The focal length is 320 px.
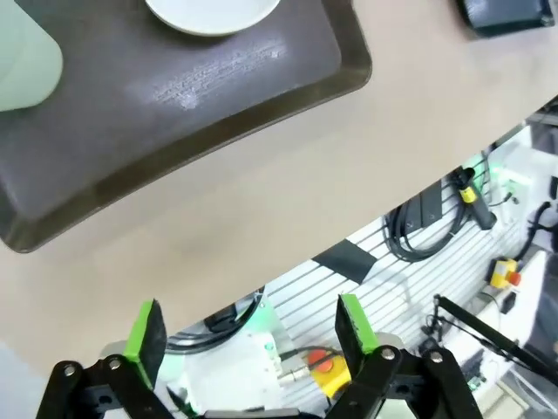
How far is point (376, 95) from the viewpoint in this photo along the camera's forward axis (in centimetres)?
31.9

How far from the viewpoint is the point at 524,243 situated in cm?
80.6

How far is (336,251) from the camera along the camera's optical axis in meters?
0.522

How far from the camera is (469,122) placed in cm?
38.0

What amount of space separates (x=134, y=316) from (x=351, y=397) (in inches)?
11.30

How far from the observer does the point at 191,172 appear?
28.1 centimetres

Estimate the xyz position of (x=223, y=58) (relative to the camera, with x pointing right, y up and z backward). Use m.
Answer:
(-0.044, 0.139, -0.255)

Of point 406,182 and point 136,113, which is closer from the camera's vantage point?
point 136,113

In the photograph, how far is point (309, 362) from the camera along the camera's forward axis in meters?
0.542

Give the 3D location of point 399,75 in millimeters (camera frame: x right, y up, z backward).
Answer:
(147, 162, -322)

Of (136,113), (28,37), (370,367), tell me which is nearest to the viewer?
(370,367)

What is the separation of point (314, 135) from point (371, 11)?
0.529 feet

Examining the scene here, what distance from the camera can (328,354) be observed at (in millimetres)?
551

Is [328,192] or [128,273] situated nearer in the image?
[128,273]

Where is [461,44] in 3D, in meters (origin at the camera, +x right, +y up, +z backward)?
(0.263, 0.238, -0.339)

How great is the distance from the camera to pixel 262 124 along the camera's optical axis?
0.263m

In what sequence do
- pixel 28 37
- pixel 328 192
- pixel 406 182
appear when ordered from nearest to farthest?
pixel 28 37
pixel 328 192
pixel 406 182

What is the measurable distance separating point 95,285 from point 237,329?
0.244m

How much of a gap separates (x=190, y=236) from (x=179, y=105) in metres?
0.124

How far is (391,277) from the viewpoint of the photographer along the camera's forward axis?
0.610 metres

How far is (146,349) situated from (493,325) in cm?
98.8

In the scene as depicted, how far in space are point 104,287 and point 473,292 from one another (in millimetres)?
894

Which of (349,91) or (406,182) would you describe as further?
(406,182)
